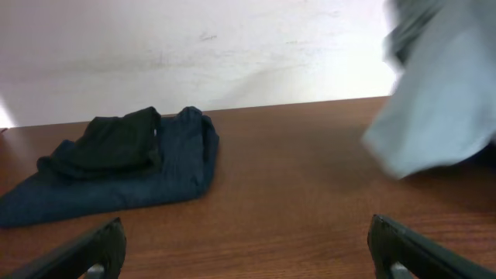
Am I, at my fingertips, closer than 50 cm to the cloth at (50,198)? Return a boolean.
true
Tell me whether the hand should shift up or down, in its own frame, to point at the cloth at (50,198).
down
